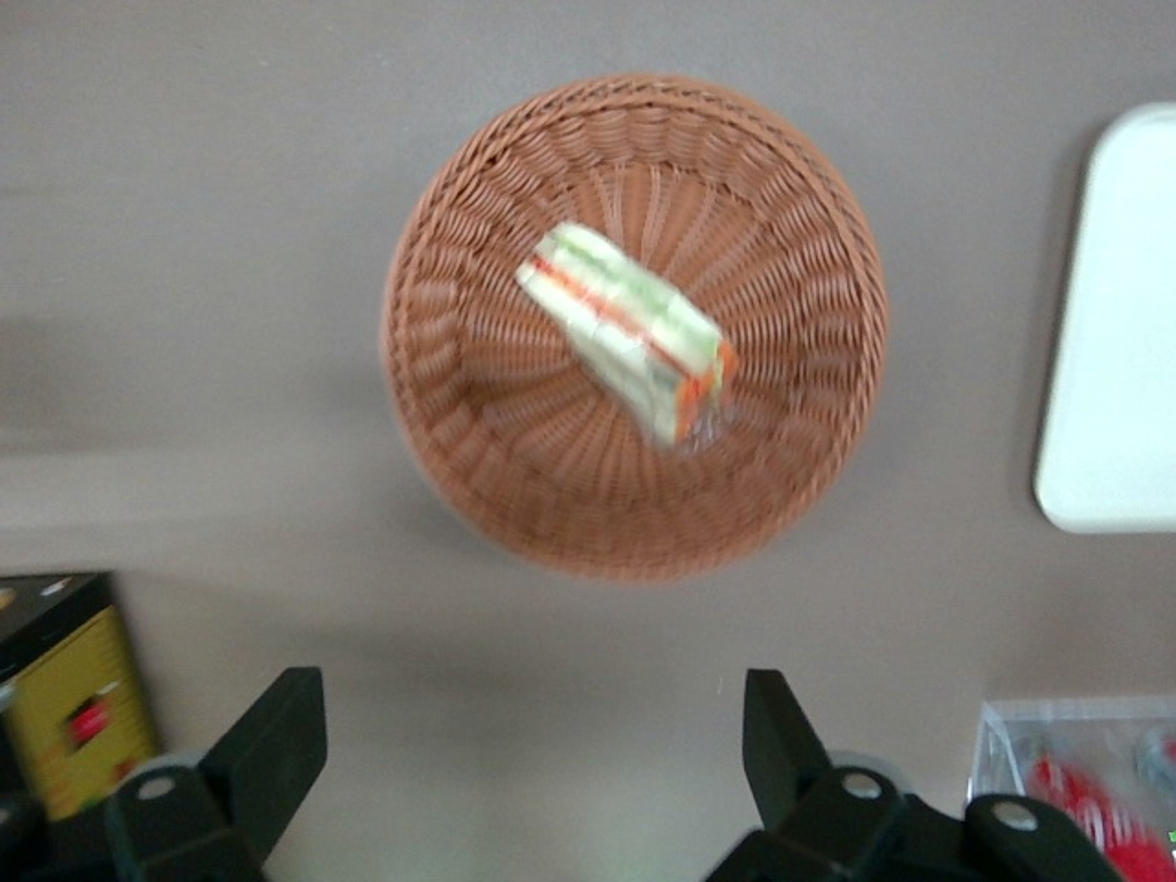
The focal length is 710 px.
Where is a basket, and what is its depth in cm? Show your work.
Position in the image: (460, 441)
Endpoints: (634, 76), (634, 579)
Apparent size = 579 − 76 = 503 px
Actual size ≈ 29.0 cm
Distance = focal length × actual size / apparent size = 710 × 29.0 / 503 = 40.9 cm
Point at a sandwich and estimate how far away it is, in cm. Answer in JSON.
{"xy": [625, 329], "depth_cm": 36.6}
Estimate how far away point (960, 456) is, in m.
0.49
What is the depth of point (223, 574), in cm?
52.1
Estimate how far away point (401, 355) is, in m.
0.41
